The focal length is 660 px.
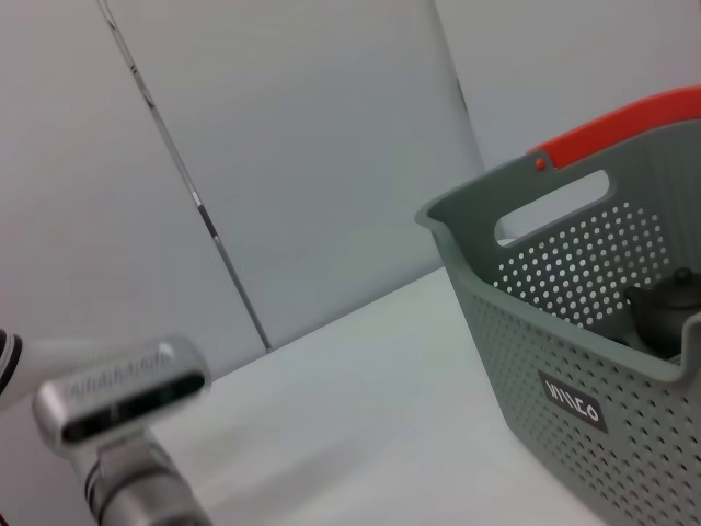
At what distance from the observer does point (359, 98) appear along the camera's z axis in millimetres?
829

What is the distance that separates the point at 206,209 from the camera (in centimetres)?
80.9

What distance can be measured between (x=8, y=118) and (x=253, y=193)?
0.276m

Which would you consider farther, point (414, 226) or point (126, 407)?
point (414, 226)

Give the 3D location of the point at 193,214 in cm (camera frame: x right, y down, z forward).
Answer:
(-19.9, -6.2, 80.6)

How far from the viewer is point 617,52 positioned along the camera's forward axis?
2.001 feet

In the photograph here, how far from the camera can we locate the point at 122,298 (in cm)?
80.9

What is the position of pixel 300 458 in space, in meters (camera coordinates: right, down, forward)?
(-0.052, 0.177, 0.609)

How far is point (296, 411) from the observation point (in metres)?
0.691

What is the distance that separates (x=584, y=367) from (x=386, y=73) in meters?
0.577

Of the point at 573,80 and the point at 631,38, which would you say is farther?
the point at 573,80

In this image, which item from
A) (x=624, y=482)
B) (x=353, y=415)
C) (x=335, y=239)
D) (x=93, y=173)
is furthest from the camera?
(x=335, y=239)

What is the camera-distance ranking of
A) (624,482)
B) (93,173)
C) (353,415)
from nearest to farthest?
(624,482) < (353,415) < (93,173)

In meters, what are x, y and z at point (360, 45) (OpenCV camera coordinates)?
(0.004, -0.268, 0.813)

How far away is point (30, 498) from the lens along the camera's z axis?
33.37 inches

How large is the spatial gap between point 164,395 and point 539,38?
1.721 feet

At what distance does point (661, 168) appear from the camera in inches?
22.03

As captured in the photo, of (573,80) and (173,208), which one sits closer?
(573,80)

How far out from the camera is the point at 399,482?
0.525 metres

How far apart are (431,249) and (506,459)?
1.450 feet

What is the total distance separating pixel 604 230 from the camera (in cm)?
56.5

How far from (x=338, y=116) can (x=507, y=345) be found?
0.482 m

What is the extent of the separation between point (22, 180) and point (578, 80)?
0.606m
